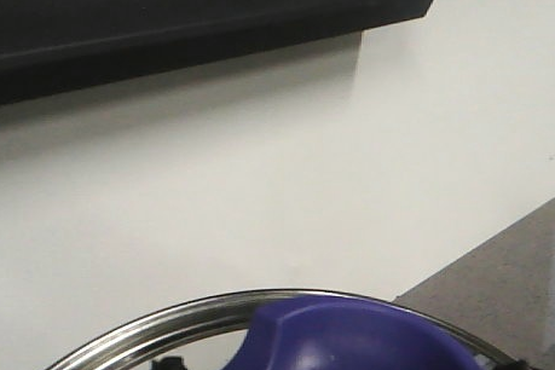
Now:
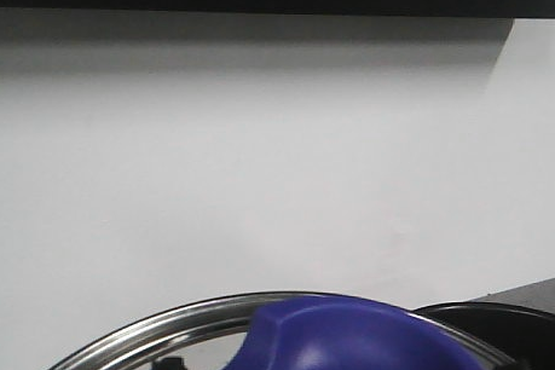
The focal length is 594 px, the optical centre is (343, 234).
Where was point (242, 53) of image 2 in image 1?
[64, 131]
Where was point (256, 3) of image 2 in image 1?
[65, 84]
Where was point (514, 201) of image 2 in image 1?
[402, 202]
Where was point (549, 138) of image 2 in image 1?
[423, 132]
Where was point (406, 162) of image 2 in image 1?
[286, 197]
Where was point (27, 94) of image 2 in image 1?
out of view
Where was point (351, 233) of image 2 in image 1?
[244, 287]
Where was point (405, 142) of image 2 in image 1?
[280, 176]
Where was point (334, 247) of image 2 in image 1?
hidden
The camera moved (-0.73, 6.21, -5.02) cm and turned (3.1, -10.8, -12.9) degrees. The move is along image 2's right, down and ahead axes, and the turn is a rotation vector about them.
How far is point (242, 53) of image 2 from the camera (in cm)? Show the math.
In image 1: (64, 131)
Lens distortion: small
Corrected for the turn = (64, 131) rotated by (-3.1, 10.8, 12.9) degrees = (216, 126)
Disparity in y = 126 - 53 = 73 px
Pixels from centre = 126 - 234 = -108 px
Depth = (focal length * move down - pixels from centre * move ahead) / disparity = (594 * 6.21 - (-108) * (-5.02)) / 73 = (3688.74 - 542.16) / 73 = 3146.58 / 73 = 43.1 cm
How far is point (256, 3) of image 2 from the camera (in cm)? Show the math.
In image 1: (65, 84)
Lens distortion: small
Corrected for the turn = (65, 84) rotated by (-3.1, 10.8, 12.9) degrees = (227, 84)
Disparity in y = 84 - 3 = 81 px
Pixels from centre = 84 - 234 = -150 px
Depth = (focal length * move down - pixels from centre * move ahead) / disparity = (594 * 6.21 - (-150) * (-5.02)) / 81 = (3688.74 - 753) / 81 = 2935.74 / 81 = 36.2 cm
